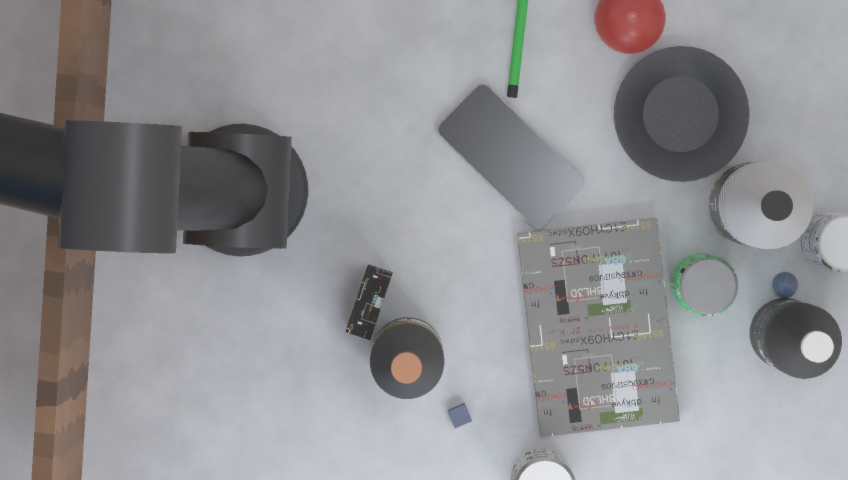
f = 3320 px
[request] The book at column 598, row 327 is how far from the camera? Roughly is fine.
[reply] 3.5 m
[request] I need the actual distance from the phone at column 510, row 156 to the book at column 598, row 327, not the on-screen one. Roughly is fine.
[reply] 0.2 m
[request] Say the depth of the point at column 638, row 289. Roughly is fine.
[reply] 3.5 m
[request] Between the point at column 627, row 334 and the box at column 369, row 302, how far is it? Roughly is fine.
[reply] 0.3 m
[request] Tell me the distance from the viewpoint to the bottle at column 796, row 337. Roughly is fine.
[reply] 3.3 m
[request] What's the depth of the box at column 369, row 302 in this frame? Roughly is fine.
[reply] 3.5 m
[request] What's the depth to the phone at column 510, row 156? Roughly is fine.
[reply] 3.5 m
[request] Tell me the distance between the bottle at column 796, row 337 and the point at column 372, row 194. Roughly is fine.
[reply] 0.5 m
